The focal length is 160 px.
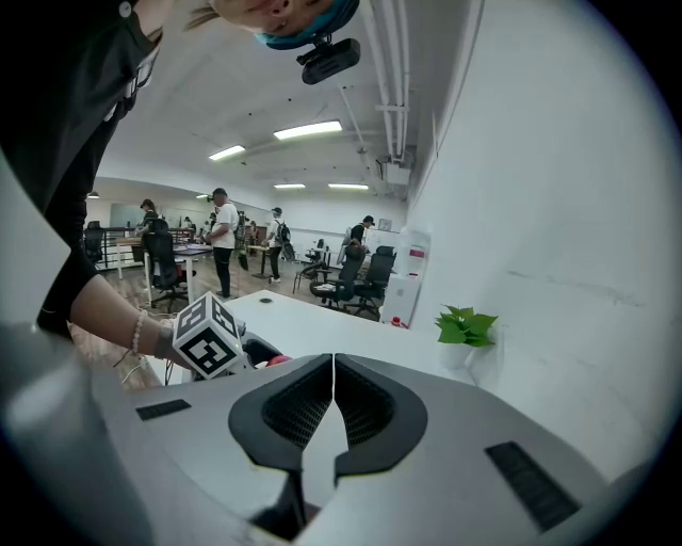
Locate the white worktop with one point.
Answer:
(352,320)

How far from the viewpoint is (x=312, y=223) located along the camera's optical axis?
494.0 cm

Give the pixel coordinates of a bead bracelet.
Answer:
[136,333]

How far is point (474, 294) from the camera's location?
0.466 m

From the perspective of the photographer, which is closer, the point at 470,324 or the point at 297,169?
the point at 470,324

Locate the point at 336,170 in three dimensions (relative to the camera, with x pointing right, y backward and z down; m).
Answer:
(-0.123, -4.123, -2.908)

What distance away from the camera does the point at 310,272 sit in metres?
2.955

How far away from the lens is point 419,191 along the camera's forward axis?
2.542m

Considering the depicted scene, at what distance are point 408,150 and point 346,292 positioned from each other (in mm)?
3260

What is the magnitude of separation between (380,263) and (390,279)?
1.106 metres

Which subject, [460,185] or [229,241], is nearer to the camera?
[460,185]

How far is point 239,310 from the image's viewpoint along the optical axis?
556mm

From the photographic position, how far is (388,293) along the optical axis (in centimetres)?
146.9

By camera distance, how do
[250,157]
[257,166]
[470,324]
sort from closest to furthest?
1. [470,324]
2. [250,157]
3. [257,166]

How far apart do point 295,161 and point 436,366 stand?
4990 millimetres

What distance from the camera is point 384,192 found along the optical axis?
473.1 cm

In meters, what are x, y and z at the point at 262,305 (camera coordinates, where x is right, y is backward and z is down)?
(-0.331, -0.635, 0.142)

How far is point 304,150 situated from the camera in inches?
130.13

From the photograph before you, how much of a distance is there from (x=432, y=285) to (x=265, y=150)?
15.200ft

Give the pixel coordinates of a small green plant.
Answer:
[467,324]
